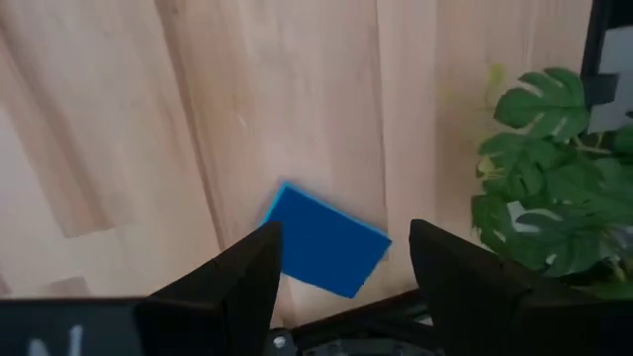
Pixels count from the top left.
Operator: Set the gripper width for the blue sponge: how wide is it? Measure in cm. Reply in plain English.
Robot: roughly 6.4 cm
